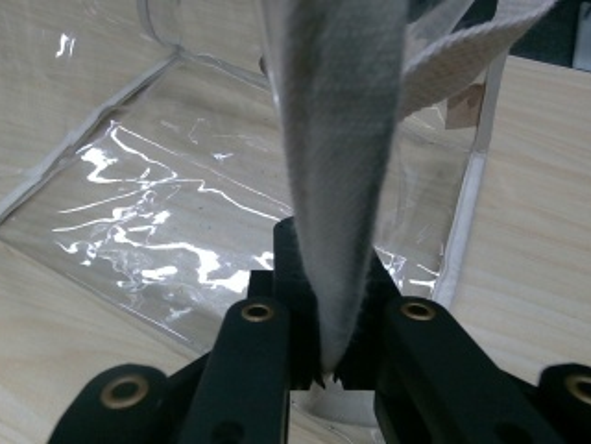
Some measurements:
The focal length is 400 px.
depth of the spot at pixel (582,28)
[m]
1.541 m
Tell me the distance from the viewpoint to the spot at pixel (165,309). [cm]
19.9 cm
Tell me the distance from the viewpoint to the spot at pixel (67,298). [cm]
19.8 cm
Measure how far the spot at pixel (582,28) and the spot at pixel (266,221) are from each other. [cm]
184.9 cm
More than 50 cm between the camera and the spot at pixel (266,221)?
no
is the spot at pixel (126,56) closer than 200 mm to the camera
no
